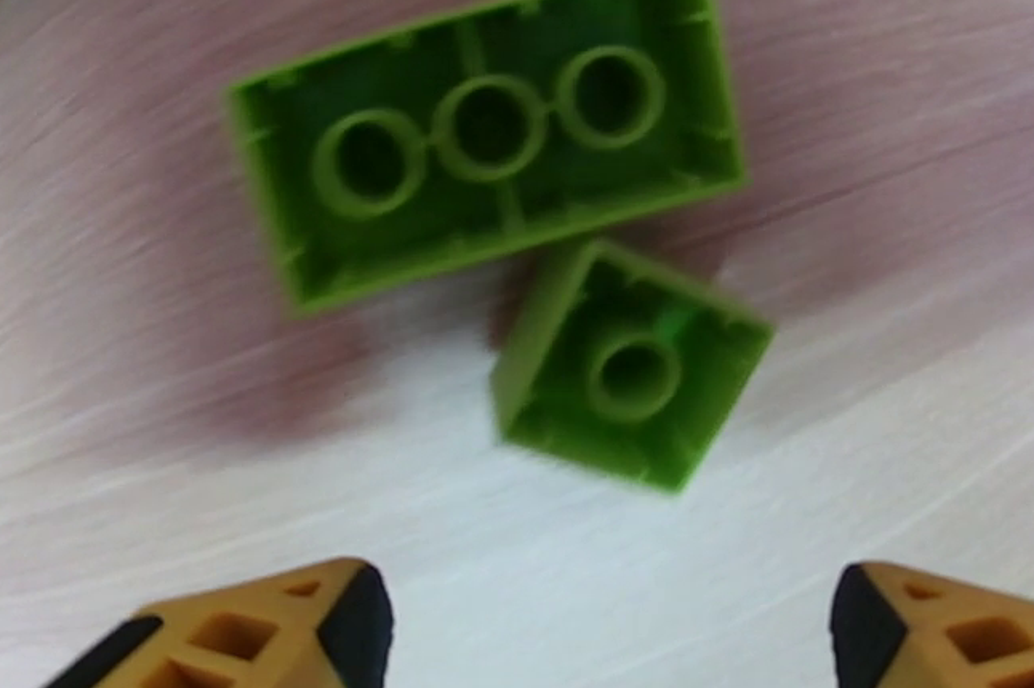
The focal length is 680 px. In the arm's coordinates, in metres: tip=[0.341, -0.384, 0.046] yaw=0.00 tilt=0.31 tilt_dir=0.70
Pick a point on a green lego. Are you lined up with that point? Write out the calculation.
Green lego: at (424, 149)
Spot straight below the gripper: (572, 475)
Offset right in the picture ~ -0.022 m
Offset up in the picture ~ 0.063 m
Picture right, in the arm's axes = (cos(yaw), sin(yaw)) = (cos(0.00), sin(0.00)) = (1.000, 0.000)
Picture up, in the arm's axes = (-sin(yaw), cos(yaw)) = (0.000, 1.000)
Move = offset right * picture right + offset up * picture up = -0.022 * (1.000, 0.000) + 0.063 * (0.000, 1.000) = (-0.022, 0.063) m
New position = tip + move = (0.341, -0.384) + (-0.022, 0.063) = (0.319, -0.321) m
Distance to move = sqrt((-0.022)**2 + 0.063**2) = 0.067 m
Lined up (within 0.02 m)? 0.067 >= 0.02, so no
